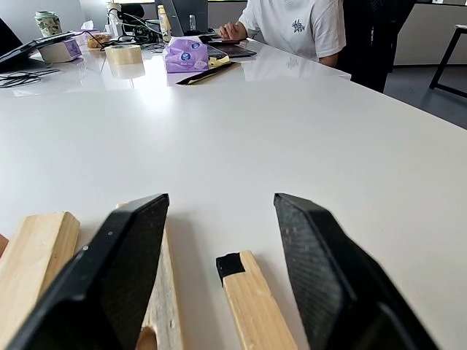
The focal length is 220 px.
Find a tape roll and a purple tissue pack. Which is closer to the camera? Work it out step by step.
Tape roll: pixel (128, 54), depth ≈ 69.2 cm
Purple tissue pack: pixel (187, 56), depth ≈ 57.2 cm
Depths: 57.2 < 69.2
Closer to the camera: purple tissue pack
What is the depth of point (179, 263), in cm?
14.5
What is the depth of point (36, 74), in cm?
59.6
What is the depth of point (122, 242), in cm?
6.3
